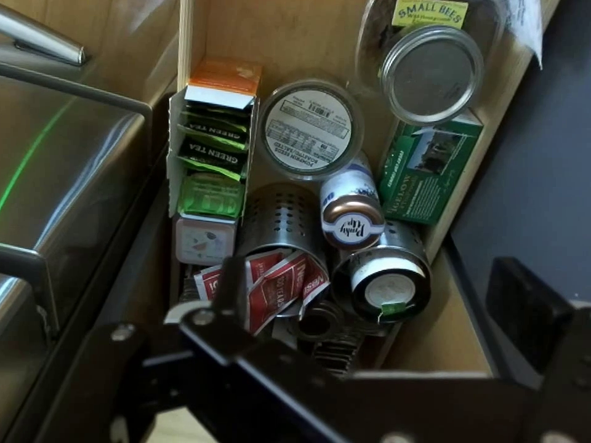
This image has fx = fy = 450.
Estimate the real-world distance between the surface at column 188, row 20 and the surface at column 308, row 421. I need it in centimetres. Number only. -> 41.3
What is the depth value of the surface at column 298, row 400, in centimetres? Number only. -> 8.1
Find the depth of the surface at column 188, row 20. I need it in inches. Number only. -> 16.2
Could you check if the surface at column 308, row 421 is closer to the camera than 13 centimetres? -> yes
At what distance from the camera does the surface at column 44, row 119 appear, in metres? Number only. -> 0.391
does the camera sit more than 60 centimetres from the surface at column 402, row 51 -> no
